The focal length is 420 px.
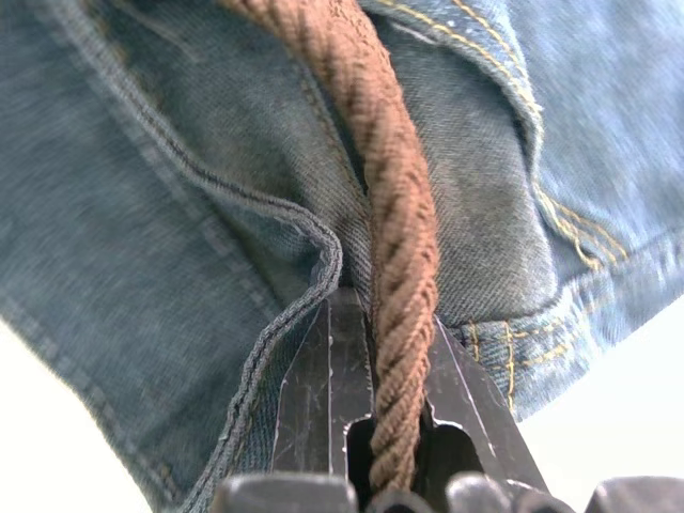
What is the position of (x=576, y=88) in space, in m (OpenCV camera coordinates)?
(0.068, -0.048, 0.121)

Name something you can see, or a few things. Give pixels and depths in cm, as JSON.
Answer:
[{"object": "braided belt", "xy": [400, 267], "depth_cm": 6.3}]

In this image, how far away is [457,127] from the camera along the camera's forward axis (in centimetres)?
9.8

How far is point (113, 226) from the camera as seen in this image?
9.5cm

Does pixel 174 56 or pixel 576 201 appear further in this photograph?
pixel 576 201

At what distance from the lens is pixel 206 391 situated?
0.328 feet

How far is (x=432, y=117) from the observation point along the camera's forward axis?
97mm

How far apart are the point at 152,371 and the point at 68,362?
0.062 feet

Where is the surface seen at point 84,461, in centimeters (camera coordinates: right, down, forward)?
(-6.0, 4.8, 9.7)

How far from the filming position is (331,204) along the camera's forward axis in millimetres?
93

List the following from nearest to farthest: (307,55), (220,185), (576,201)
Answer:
1. (307,55)
2. (220,185)
3. (576,201)

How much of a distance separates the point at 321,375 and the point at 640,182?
12.3 cm

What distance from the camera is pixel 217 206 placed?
0.097 meters

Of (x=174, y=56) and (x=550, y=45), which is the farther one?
(x=550, y=45)

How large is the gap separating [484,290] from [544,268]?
19 millimetres

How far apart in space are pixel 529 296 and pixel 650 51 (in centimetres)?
8.6

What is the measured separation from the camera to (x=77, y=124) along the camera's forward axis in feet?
0.295

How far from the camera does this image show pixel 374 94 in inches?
2.58
